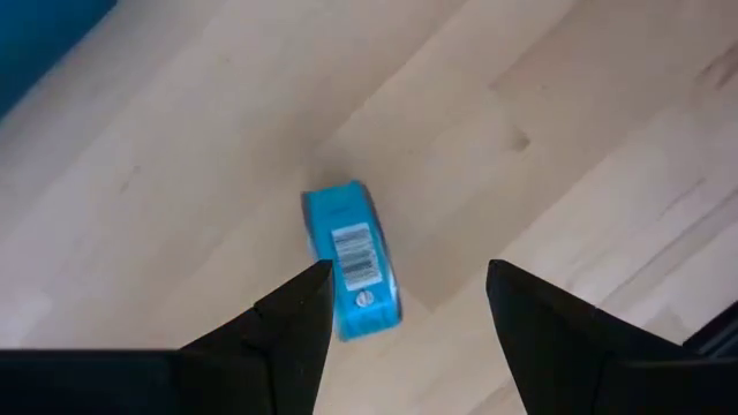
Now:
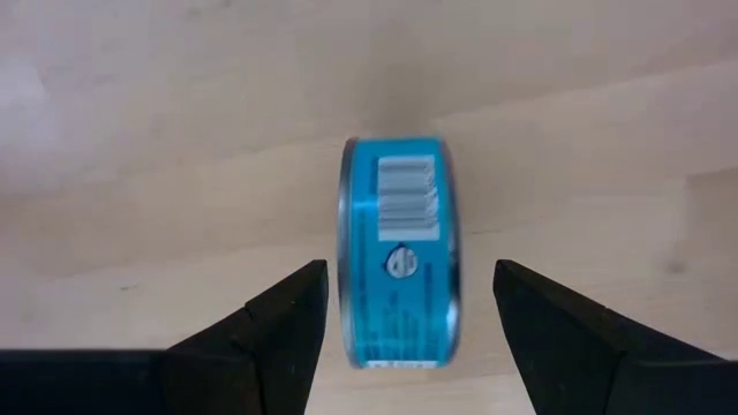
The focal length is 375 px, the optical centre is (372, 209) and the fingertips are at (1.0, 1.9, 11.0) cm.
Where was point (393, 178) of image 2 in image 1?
[345, 247]
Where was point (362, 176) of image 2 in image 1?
[324, 244]
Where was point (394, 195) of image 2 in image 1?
[349, 259]
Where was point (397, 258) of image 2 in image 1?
[361, 297]
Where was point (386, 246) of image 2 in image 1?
[353, 292]
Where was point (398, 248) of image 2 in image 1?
[360, 292]
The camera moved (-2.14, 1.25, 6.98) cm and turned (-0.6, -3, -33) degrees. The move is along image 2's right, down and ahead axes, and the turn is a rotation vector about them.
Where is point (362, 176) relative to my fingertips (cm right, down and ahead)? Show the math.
Match in image 1: (324, 244)
Lens distortion: small
Corrected for the turn = (324, 244) rotated by (0.6, 3, 33) degrees = (333, 214)
Disparity in y = 214 - 176 = 38 px
Pixels from centre = 214 - 209 = 5 px
Depth = (focal length × move down - pixels from centre × move ahead) / disparity = (375 × 1.25 - 5 × 6.98) / 38 = (468.75 - 34.9) / 38 = 433.85 / 38 = 11.4 cm
Right of the camera = (x - centre x) × depth / focal length = (362 - 372) × 11.4 / 375 = -0.3 cm
Down from the camera = (y - centre y) × depth / focal length = (176 - 209) × 11.4 / 375 = -1.0 cm
Offset = (right, down, depth) - fingertips = (-0.3, -1.0, 11.4) - (1.0, 1.9, 11.0) = (-1.3, -2.9, 0.4) cm
Between the fingers? no
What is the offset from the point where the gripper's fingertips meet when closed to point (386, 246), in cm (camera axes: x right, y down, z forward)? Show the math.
Match in image 1: (353, 292)
Lens distortion: small
Corrected for the turn = (353, 292) rotated by (0.6, 3, 33) degrees = (331, 270)
Disparity in x = 331 - 386 = -55 px
Pixels from centre = 331 - 372 = -41 px
Depth = (focal length × move right - pixels from centre × move ahead) / disparity = (375 × (-2.14) - (-41) × 6.98) / (-55) = (-802.5 - (-286.18)) / (-55) = -516.32 / (-55) = 9.4 cm
Right of the camera = (x - centre x) × depth / focal length = (386 - 372) × 9.4 / 375 = 0.4 cm
Down from the camera = (y - centre y) × depth / focal length = (246 - 209) × 9.4 / 375 = 0.9 cm
Offset = (right, down, depth) - fingertips = (0.4, 0.9, 9.4) - (1.0, 1.9, 11.0) = (-0.6, -1.0, -1.6) cm
Between the fingers? maybe
